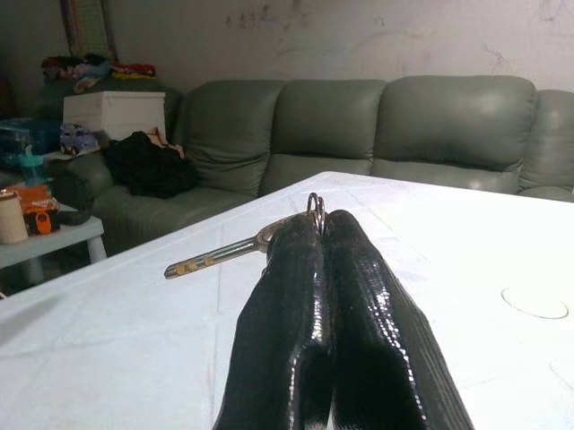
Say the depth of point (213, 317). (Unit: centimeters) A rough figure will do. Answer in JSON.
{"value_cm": 29}

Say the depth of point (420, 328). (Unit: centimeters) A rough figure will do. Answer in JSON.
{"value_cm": 6}

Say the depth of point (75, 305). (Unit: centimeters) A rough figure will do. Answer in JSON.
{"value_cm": 30}

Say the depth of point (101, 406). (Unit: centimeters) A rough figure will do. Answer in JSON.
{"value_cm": 21}

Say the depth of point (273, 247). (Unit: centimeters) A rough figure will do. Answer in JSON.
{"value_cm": 8}

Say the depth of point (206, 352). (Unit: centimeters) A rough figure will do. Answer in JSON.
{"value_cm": 25}

